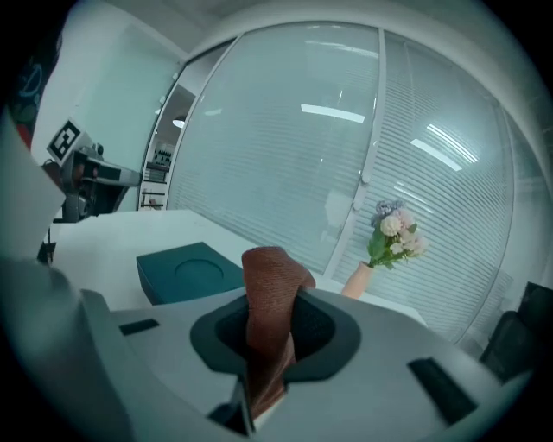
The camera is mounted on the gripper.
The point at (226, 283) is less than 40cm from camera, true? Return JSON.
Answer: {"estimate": true}
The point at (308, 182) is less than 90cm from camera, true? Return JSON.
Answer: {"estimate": true}
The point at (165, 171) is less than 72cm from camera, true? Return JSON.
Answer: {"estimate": false}
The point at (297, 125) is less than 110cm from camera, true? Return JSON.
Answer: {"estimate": true}
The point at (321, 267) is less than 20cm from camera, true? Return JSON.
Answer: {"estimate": false}
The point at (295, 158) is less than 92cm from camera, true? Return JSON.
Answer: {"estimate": true}
